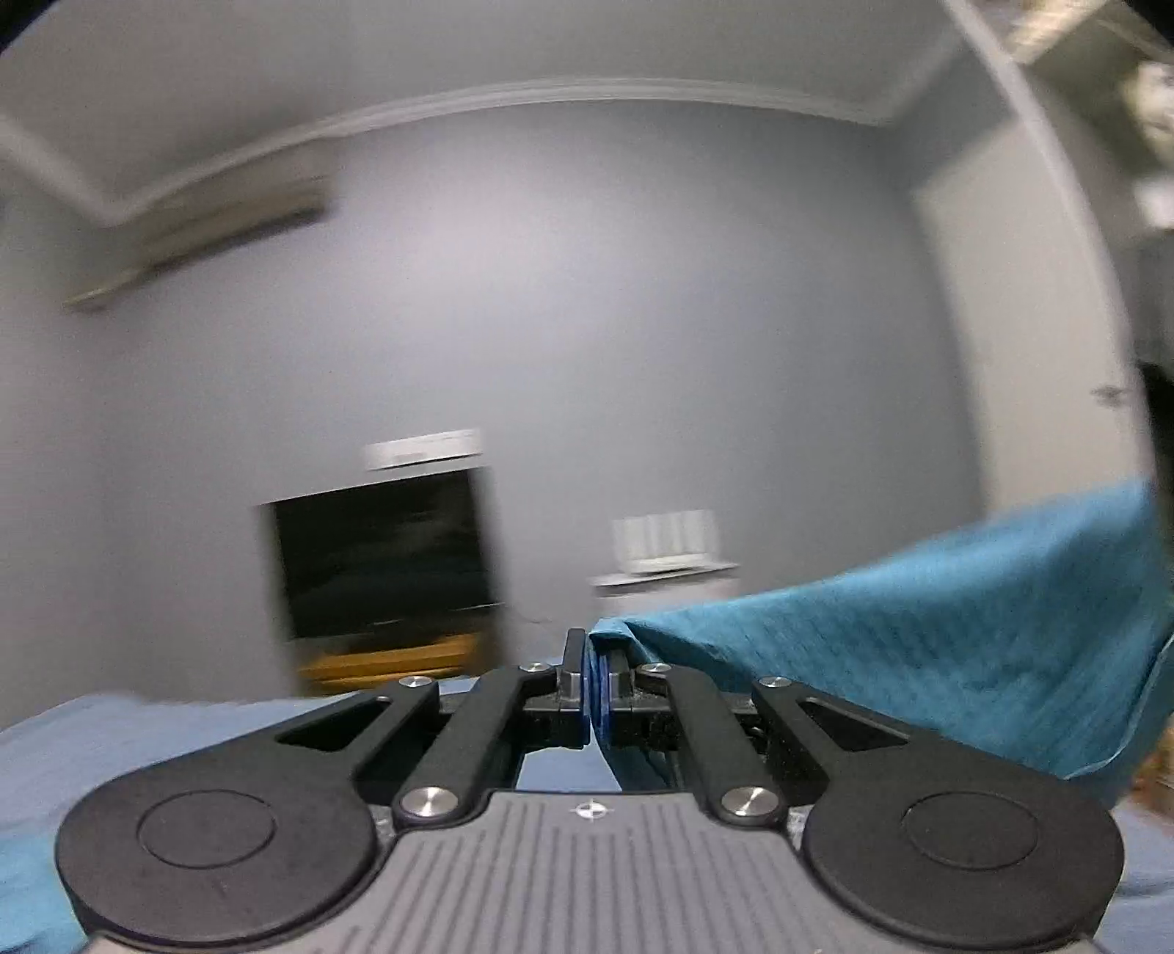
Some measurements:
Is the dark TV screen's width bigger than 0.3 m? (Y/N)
Y
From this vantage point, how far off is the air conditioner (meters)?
1.86 m
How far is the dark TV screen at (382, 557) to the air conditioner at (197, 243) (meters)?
1.73 m
